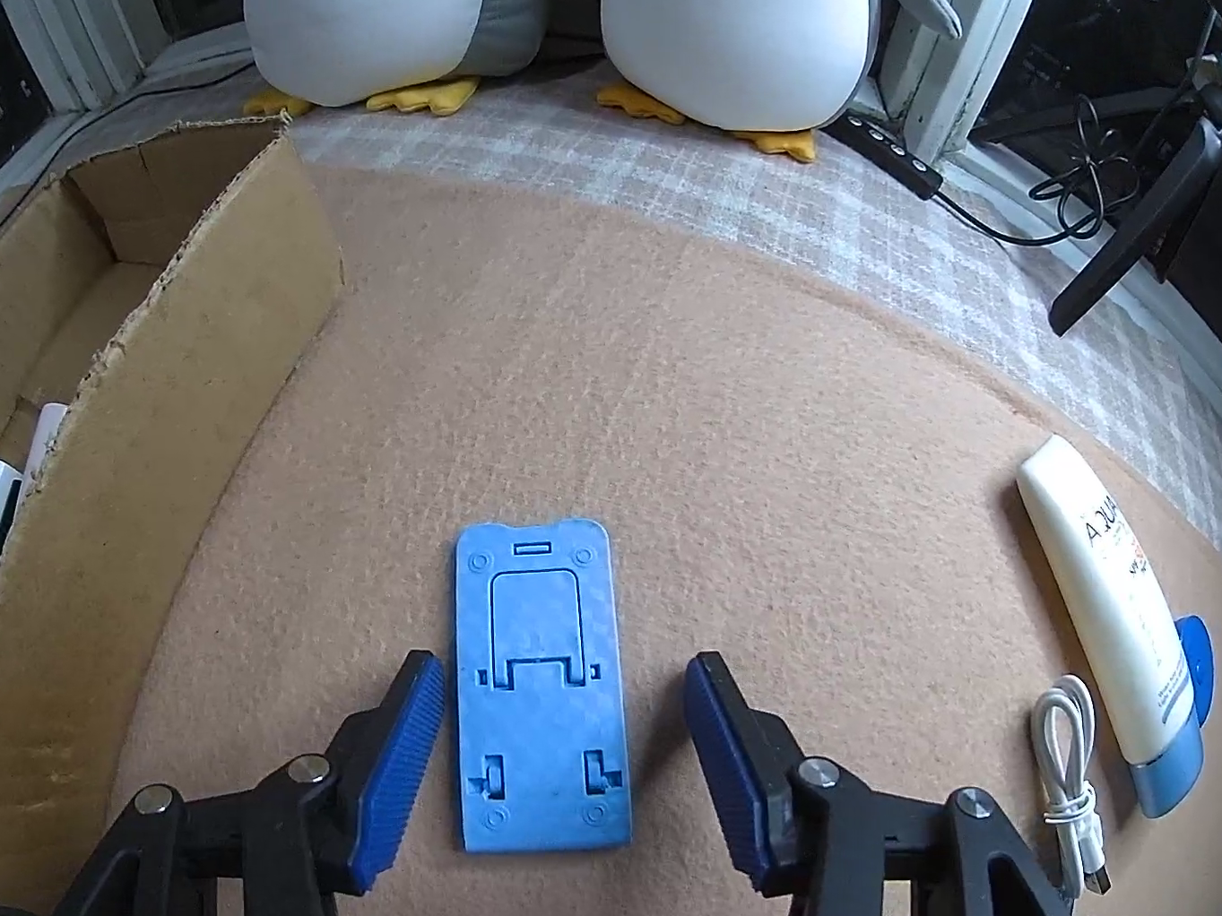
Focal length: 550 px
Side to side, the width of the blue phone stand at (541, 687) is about 3.7 centimetres.
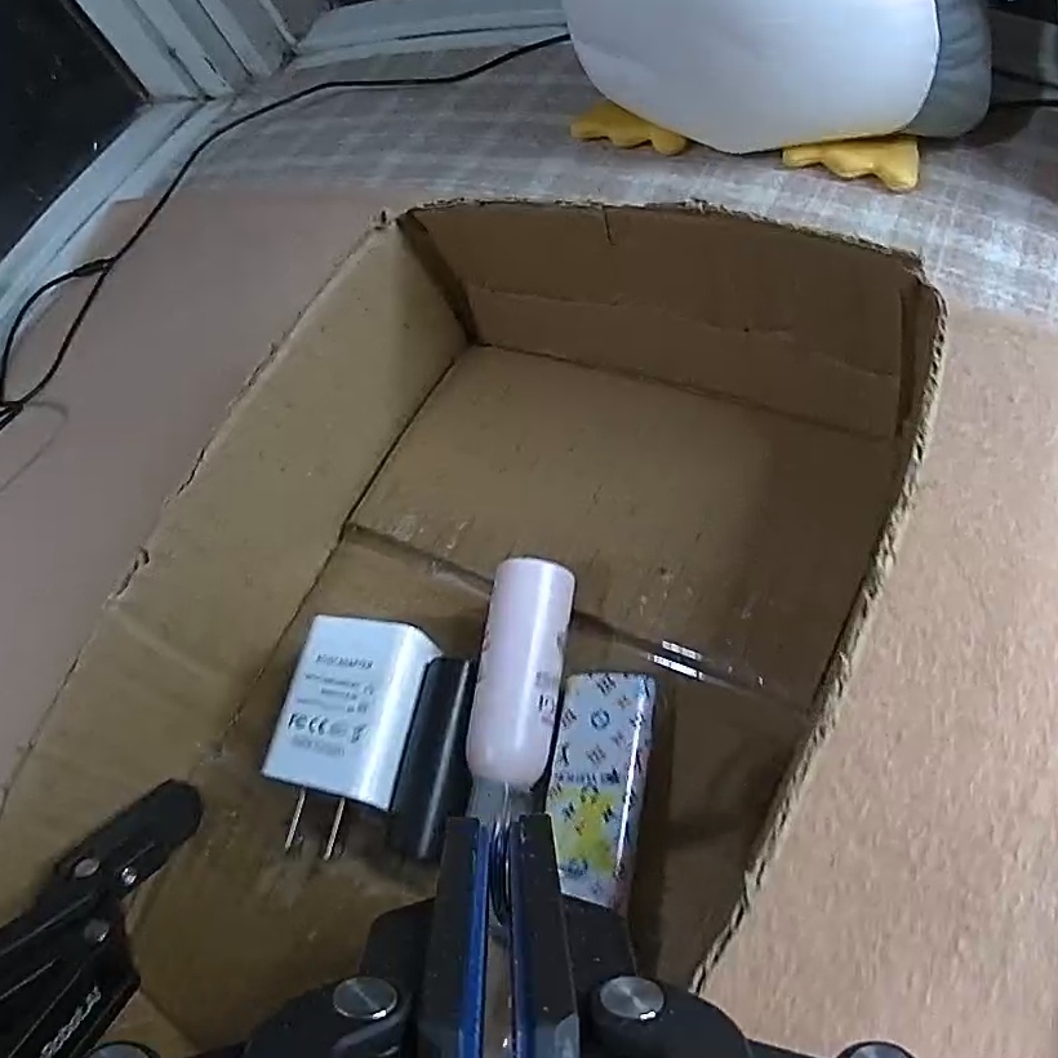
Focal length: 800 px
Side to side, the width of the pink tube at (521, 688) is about 2.0 centimetres.
